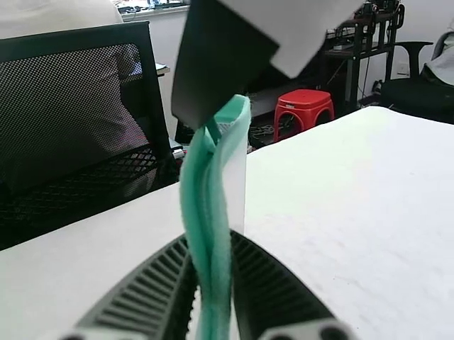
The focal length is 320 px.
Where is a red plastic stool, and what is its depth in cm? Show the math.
Position in the image: (305, 104)
Edges: (275, 120), (330, 98)
Size in pixels = √((330 - 275)² + (120 - 98)²) = 59 px
Actual size ≈ 35.8 cm
Depth = focal length · actual size / size in pixels = 320 · 35.8 / 59 = 194.2 cm
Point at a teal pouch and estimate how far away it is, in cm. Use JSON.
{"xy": [202, 197], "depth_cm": 12.3}
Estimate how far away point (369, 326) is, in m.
0.273
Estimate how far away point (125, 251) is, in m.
0.401
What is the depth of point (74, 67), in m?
0.653
